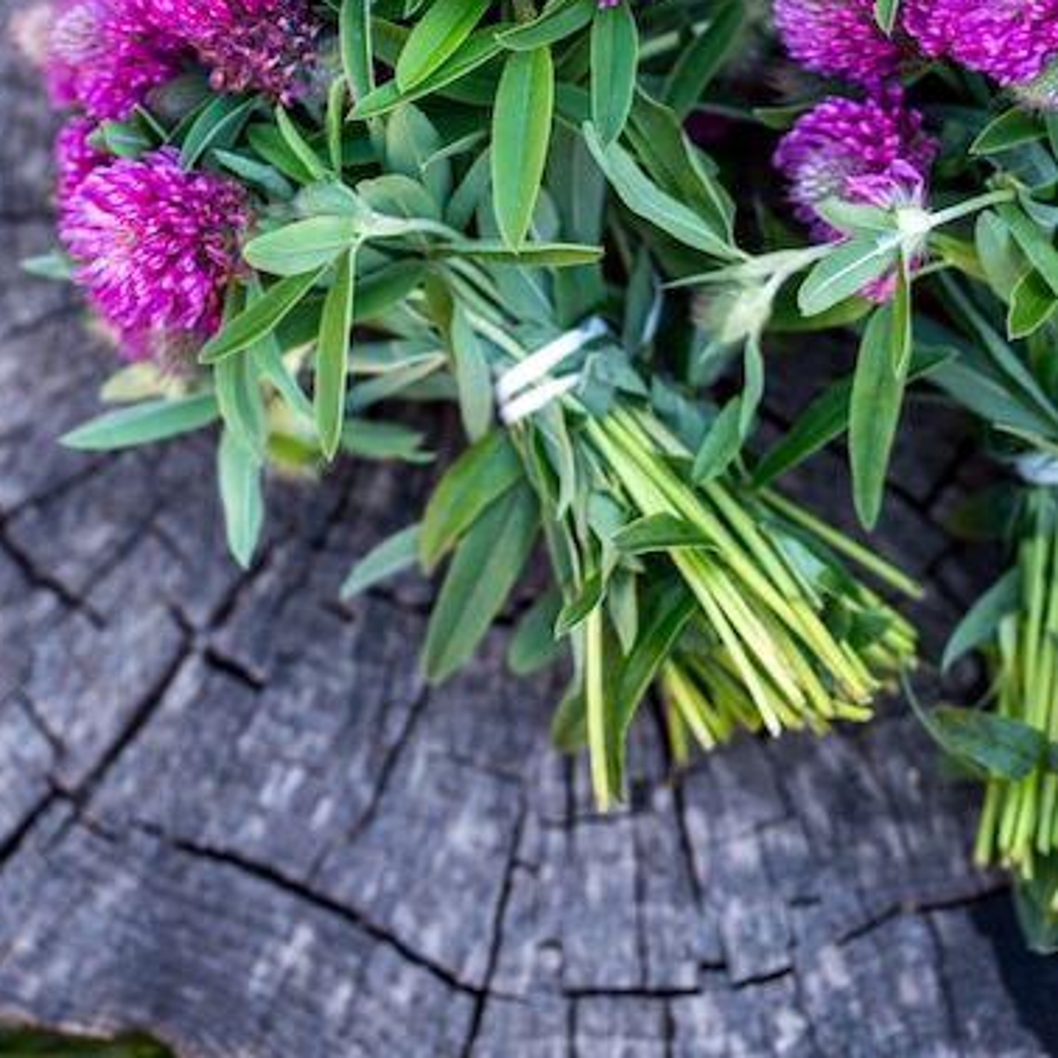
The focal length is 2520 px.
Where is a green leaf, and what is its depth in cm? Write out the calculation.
Location: (874, 412)
Opposite edges: (866, 524), (885, 300)
Size in pixels = sqrt((885 - 866)**2 + (524 - 300)**2) = 225 px
Actual size ~ 3.6 cm
Distance = focal length * actual size / size in pixels = 2520 * 3.6 / 225 = 40.3 cm
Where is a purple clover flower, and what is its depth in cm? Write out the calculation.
Location: (857, 163)
Opposite edges: (821, 239), (888, 88)
Size in pixels = sqrt((888 - 821)**2 + (239 - 88)**2) = 165 px
Actual size ~ 2.7 cm
Distance = focal length * actual size / size in pixels = 2520 * 2.7 / 165 = 41.2 cm
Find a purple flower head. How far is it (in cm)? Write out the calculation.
Location: (155, 247)
Opposite edges: (144, 155), (169, 345)
Size in pixels = sqrt((169 - 144)**2 + (345 - 155)**2) = 192 px
Actual size ~ 3.0 cm
Distance = focal length * actual size / size in pixels = 2520 * 3.0 / 192 = 39.4 cm
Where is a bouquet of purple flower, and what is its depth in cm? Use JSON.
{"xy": [454, 200], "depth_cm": 41.4}
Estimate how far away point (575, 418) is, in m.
0.43
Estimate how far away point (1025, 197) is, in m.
0.40
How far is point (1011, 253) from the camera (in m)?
0.40
